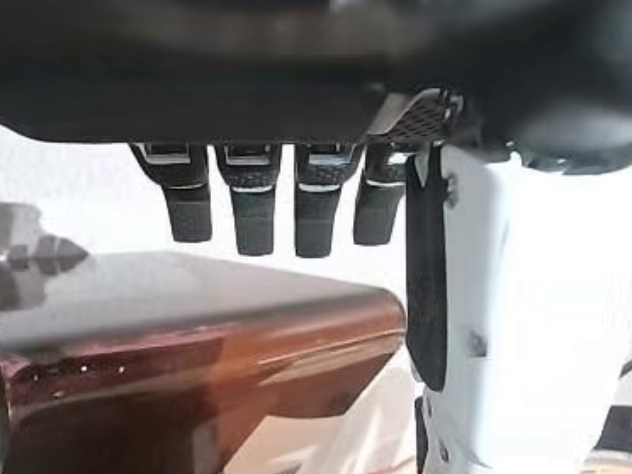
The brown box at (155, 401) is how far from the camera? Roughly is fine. About 26 centimeters
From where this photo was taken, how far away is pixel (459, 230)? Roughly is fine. About 7 centimeters
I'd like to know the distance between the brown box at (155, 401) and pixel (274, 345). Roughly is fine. About 7 centimeters
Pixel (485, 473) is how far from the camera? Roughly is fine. About 7 centimeters
